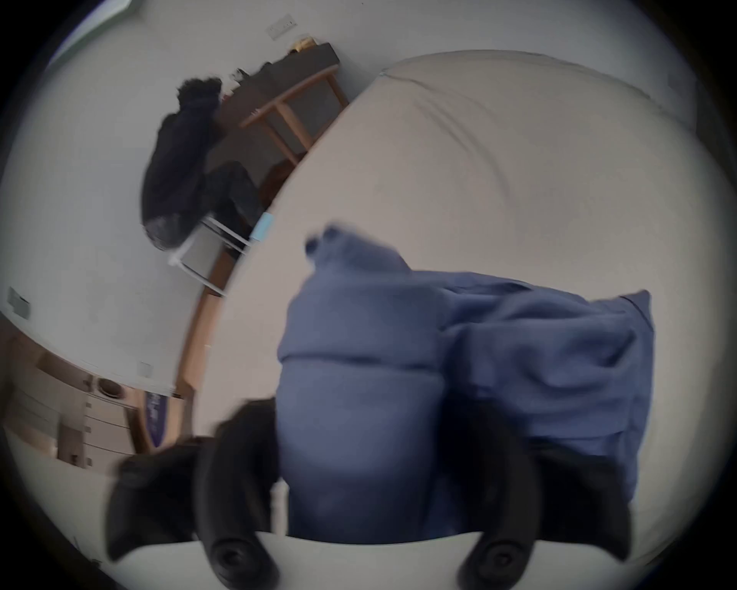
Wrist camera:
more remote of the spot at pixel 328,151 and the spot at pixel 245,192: the spot at pixel 245,192
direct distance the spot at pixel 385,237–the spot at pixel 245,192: 105.0cm
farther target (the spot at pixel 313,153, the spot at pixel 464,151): the spot at pixel 313,153
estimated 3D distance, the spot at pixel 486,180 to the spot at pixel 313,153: 33.3cm
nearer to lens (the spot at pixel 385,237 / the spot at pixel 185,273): the spot at pixel 385,237
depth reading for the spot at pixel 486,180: 18.2cm
